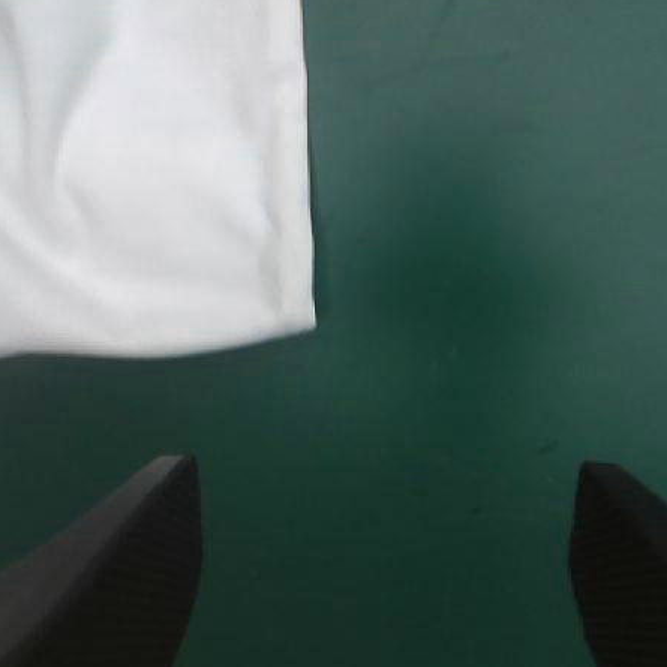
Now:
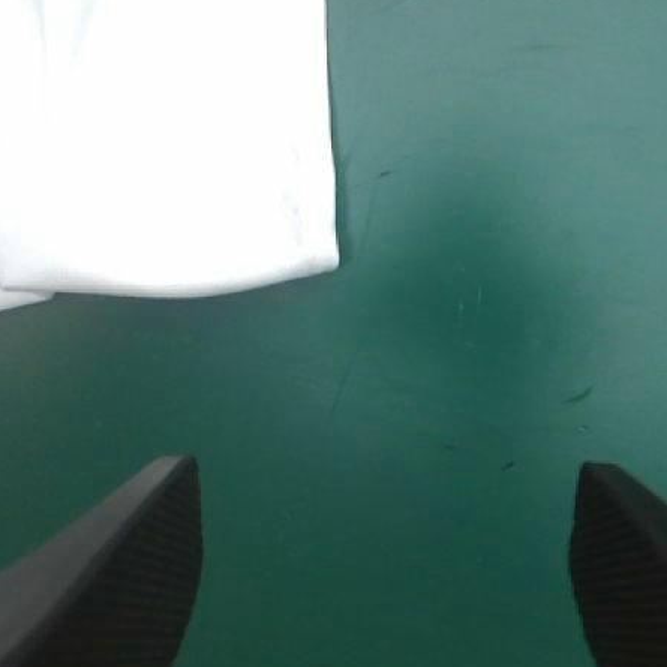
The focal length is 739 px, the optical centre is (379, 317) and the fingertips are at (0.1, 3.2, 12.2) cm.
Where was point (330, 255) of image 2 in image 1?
[307, 315]
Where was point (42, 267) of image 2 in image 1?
[18, 327]
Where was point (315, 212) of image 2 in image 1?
[292, 274]
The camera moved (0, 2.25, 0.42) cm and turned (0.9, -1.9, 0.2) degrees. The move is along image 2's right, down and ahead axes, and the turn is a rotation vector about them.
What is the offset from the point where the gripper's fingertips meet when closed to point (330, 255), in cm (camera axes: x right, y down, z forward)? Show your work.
Match in image 1: (307, 315)
Lens distortion: small
With the camera's turn undone = (307, 315) rotated by (-0.9, 1.9, -0.2) degrees = (332, 327)
Disparity in y = 327 - 255 = 72 px
Pixels from centre = 327 - 317 = 10 px
Depth = (focal length * move down - pixels from centre * move ahead) / disparity = (739 * 2.25 - 10 * 0.42) / 72 = (1662.75 - 4.2) / 72 = 1658.55 / 72 = 23.0 cm
Right of the camera = (x - centre x) * depth / focal length = (330 - 379) * 23.0 / 739 = -1.5 cm
Down from the camera = (y - centre y) * depth / focal length = (255 - 317) * 23.0 / 739 = -1.9 cm
From the fingertips = (right, down, depth) - fingertips = (-1.5, -1.9, 23.0) - (0.1, 3.2, 12.2) = (-1.6, -5.1, 10.8) cm
Is that point where the fingertips would close? no
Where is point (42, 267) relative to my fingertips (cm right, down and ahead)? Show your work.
Match in image 1: (18, 327)
Lens distortion: small
With the camera's turn undone = (18, 327) rotated by (-0.9, 1.9, -0.2) degrees = (48, 340)
Disparity in y = 340 - 267 = 73 px
Pixels from centre = 340 - 317 = 23 px
Depth = (focal length * move down - pixels from centre * move ahead) / disparity = (739 * 2.25 - 23 * 0.42) / 73 = (1662.75 - 9.66) / 73 = 1653.09 / 73 = 22.6 cm
Right of the camera = (x - centre x) * depth / focal length = (42 - 379) * 22.6 / 739 = -10.3 cm
Down from the camera = (y - centre y) * depth / focal length = (267 - 317) * 22.6 / 739 = -1.5 cm
From the fingertips = (right, down, depth) - fingertips = (-10.3, -1.5, 22.6) - (0.1, 3.2, 12.2) = (-10.4, -4.7, 10.4) cm
Is that point where the fingertips would close? no
